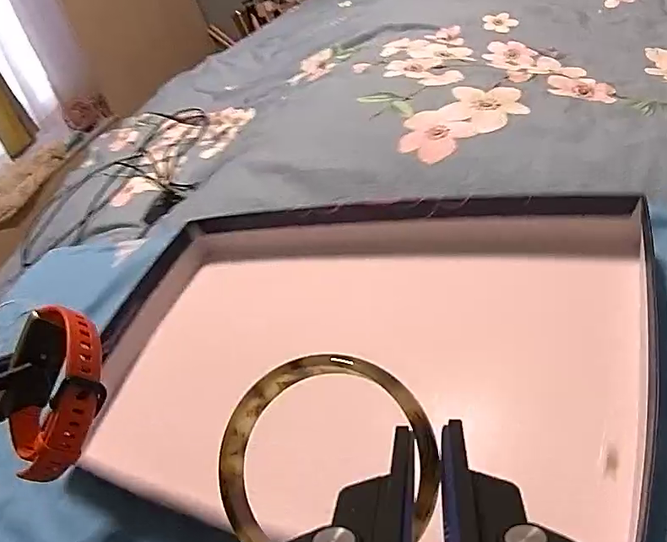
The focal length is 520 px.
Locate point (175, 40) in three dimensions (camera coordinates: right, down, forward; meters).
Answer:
(-0.932, -1.298, 2.637)

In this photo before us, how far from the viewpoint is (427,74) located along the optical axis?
0.612 m

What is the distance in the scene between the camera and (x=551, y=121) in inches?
18.56

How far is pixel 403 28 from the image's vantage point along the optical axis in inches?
31.64

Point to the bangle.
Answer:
(328, 448)

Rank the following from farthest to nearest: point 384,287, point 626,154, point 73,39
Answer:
point 73,39, point 626,154, point 384,287

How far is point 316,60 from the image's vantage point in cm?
89.6

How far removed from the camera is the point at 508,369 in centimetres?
21.1

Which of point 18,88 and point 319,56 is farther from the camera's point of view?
point 18,88

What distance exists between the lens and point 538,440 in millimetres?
180

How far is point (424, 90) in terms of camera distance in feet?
1.878

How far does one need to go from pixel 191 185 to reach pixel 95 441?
0.558 meters

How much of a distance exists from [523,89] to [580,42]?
26.1cm

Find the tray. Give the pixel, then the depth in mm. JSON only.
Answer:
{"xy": [648, 322], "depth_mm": 173}

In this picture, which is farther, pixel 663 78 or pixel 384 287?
pixel 663 78

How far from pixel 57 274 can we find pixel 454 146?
42.1 cm

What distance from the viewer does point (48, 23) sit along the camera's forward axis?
2.120 metres

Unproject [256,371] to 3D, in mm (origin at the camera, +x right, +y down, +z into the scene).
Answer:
(-42, 52, 269)

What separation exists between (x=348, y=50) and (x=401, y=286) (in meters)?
0.678
